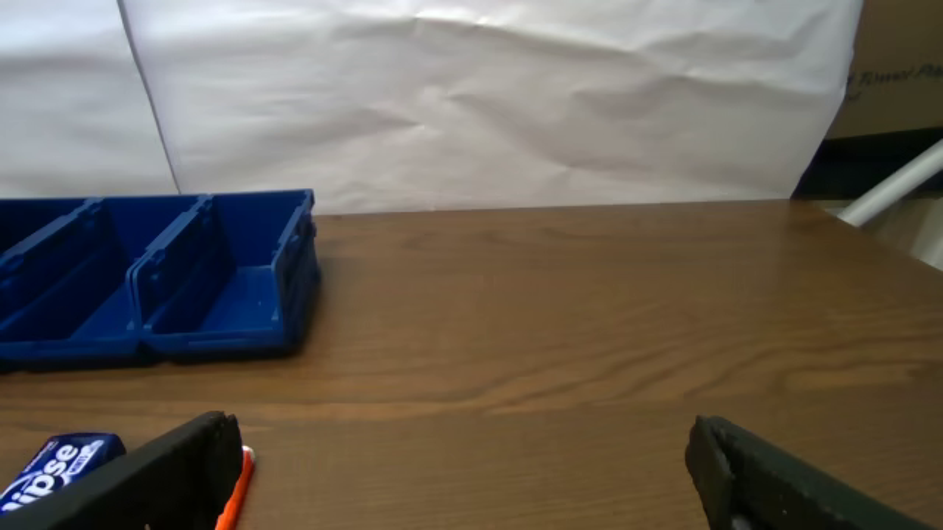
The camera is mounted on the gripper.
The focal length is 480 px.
Does the straight-line distance between the gripper's fingertips and the blue packet exceed 110 mm? (yes/no)
Answer: Yes
Horizontally, is the gripper on the left of the blue tray at <145, 278>? (yes/no)
Answer: No
Would a 330 mm advance of the gripper leave its fingertips short of the spot where they're even with the blue tray at <145, 278>? (yes/no)
Answer: No
